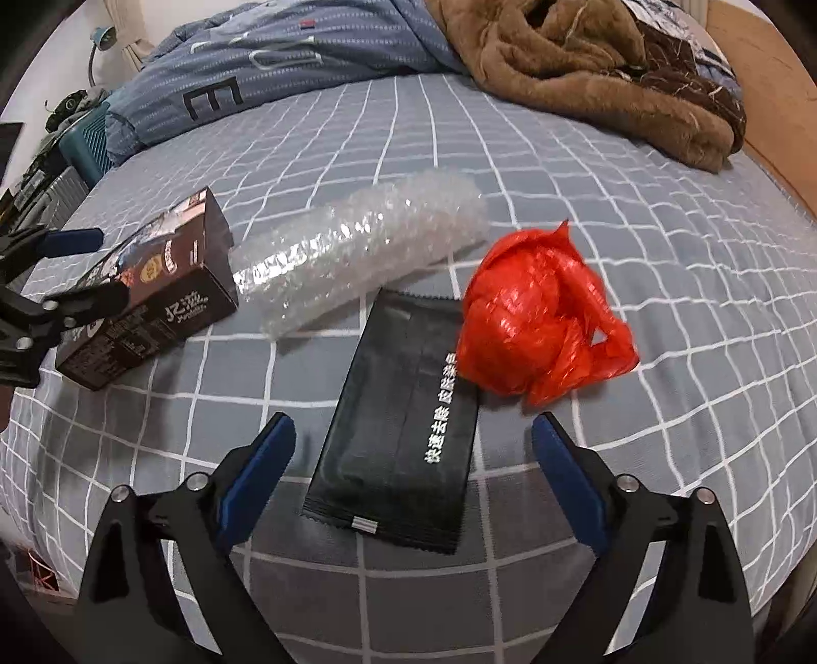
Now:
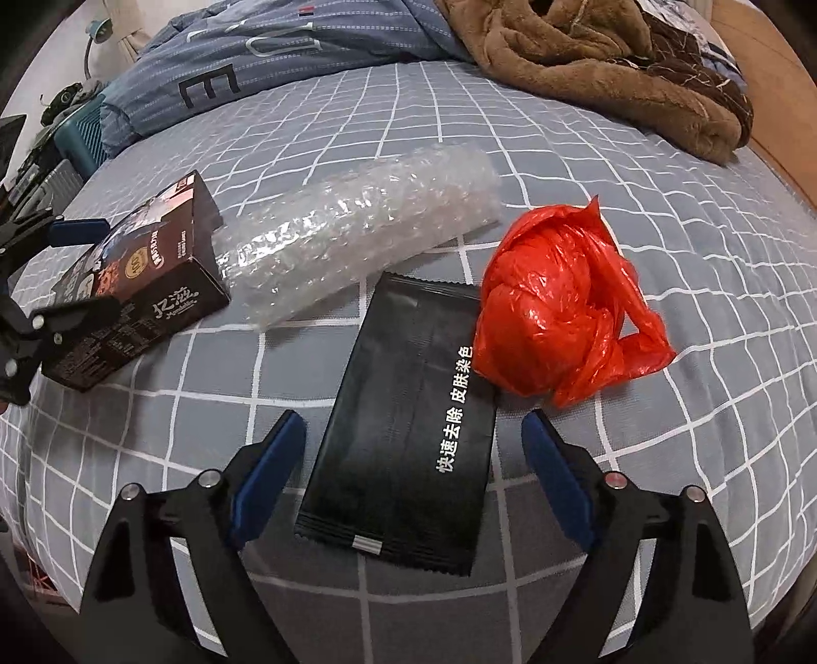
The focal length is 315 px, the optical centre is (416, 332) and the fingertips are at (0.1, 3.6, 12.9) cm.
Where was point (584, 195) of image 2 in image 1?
[568, 212]
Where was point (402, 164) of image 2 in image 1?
[397, 192]
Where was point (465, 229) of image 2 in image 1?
[455, 248]
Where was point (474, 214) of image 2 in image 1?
[461, 236]
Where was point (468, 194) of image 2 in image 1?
[456, 219]
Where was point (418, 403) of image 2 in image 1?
[410, 403]
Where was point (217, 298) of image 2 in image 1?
[226, 304]
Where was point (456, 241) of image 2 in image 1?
[447, 260]
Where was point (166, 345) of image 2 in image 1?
[180, 350]
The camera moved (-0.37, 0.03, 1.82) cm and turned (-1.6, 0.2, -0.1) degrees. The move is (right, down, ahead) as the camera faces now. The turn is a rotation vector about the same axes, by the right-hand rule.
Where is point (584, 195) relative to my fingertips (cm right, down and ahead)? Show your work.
In image 1: (568, 212)
Lens distortion: too large to triangulate
Depth by eye ≈ 18.2 cm
Right of the camera ≈ 11.7 cm
Down from the camera ≈ -9.5 cm
From the fingertips = (right, down, depth) − fingertips = (11.7, -9.5, 18.2) − (0.1, 3.6, 12.9) = (11.6, -13.1, 5.3) cm
Between the fingers? no
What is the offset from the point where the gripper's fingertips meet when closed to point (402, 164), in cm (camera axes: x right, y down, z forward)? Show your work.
In image 1: (397, 192)
Lens distortion: too large to triangulate
Depth by eye ≈ 13.4 cm
Right of the camera ≈ -0.7 cm
Down from the camera ≈ -7.9 cm
From the fingertips = (right, down, depth) − fingertips = (-0.7, -7.9, 13.4) − (0.1, 3.6, 12.9) = (-0.8, -11.5, 0.5) cm
Between the fingers? no
